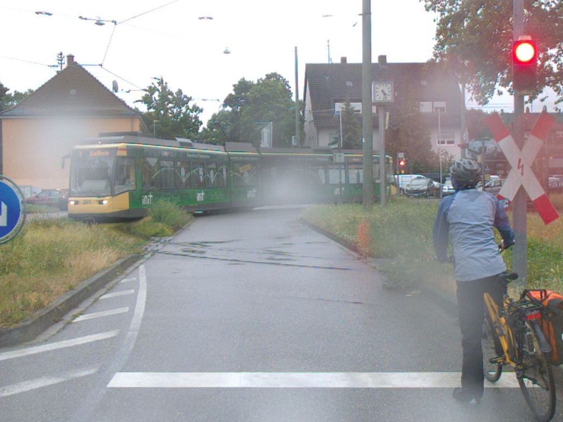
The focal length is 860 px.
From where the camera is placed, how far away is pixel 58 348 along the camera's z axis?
8.05m

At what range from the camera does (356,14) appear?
26.0m

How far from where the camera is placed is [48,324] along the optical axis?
8.93 metres

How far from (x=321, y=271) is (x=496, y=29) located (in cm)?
2316

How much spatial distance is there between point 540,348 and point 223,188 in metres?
37.7

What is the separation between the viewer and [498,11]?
32045 millimetres

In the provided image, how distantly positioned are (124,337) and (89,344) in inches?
19.9

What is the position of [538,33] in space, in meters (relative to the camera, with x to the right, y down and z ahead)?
(9.83, -6.48, 32.78)

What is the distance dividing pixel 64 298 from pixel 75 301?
364 mm

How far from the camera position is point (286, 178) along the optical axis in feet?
157

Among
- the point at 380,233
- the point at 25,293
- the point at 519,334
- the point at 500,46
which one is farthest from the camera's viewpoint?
the point at 500,46

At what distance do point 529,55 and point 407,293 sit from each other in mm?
27599

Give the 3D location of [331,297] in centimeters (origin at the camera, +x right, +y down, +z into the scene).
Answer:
(66, 108, 1135)

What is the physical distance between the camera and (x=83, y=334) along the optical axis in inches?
344

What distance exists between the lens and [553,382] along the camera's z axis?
5400 millimetres

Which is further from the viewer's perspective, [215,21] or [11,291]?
[215,21]

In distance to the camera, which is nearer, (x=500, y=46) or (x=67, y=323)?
(x=67, y=323)

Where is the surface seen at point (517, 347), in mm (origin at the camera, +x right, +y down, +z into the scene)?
(1508, 829, 5523)

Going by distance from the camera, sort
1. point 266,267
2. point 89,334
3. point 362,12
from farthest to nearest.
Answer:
1. point 362,12
2. point 266,267
3. point 89,334

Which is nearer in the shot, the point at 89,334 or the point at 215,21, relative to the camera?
the point at 89,334

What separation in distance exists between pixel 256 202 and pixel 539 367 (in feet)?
133

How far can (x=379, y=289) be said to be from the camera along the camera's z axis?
11.9 metres

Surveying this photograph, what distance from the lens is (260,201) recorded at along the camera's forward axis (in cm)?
4621
